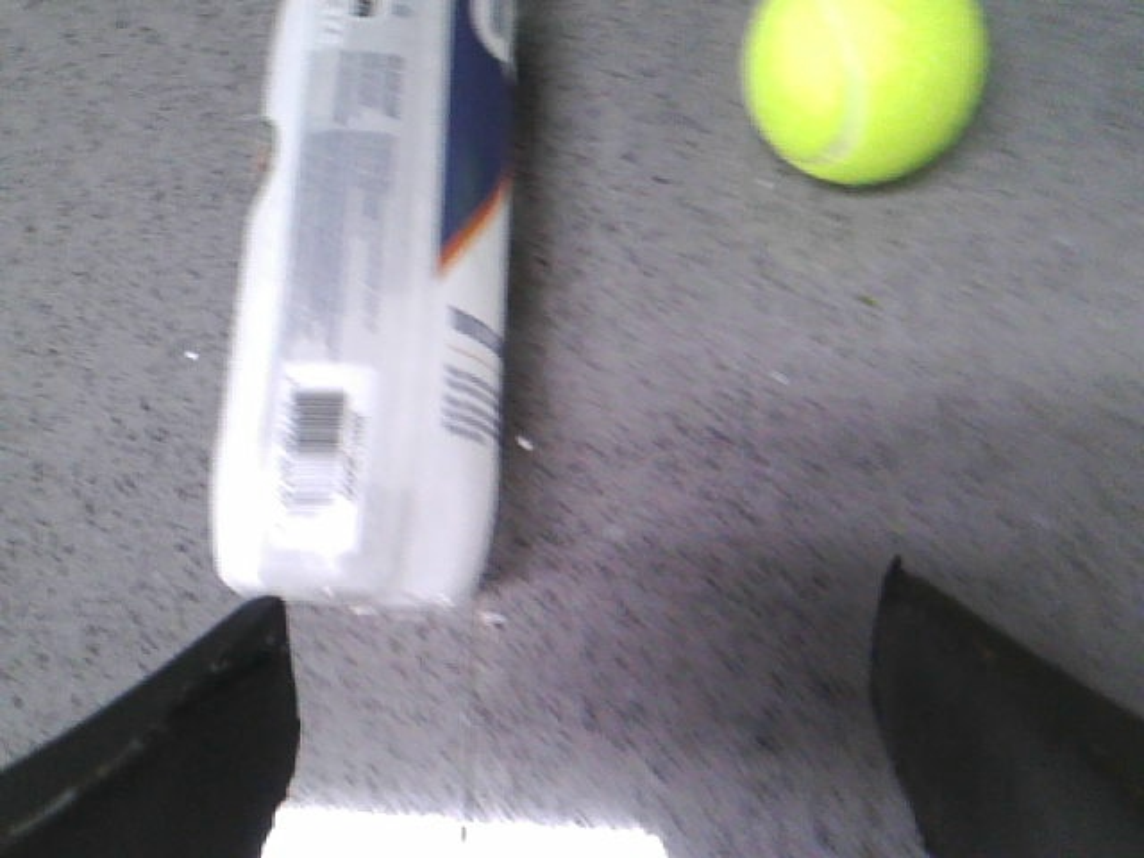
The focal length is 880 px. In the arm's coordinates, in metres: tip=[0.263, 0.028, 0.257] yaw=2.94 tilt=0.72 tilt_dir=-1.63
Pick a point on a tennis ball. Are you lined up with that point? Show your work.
Tennis ball: at (860, 88)
Where the gripper would land if it went straight down: (654, 691)
Error right in the picture ≈ 0.068 m
Error up in the picture ≈ 0.155 m
Picture right, in the arm's axes = (cos(yaw), sin(yaw)) = (cos(2.94), sin(2.94)) = (-0.980, 0.200)
Picture up, in the arm's axes = (-sin(yaw), cos(yaw)) = (-0.200, -0.980)
Move = error right * picture right + error up * picture up = 0.068 * (-0.980, 0.200) + 0.155 * (-0.200, -0.980) = (-0.098, -0.138) m
Goal = tip + move = (0.263, 0.028) + (-0.098, -0.138) = (0.165, -0.110) m
Length of the move = sqrt((-0.098)^2 + (-0.138)^2) = 0.169 m
Lined up (within 0.02 m)? 0.169 >= 0.02, so no
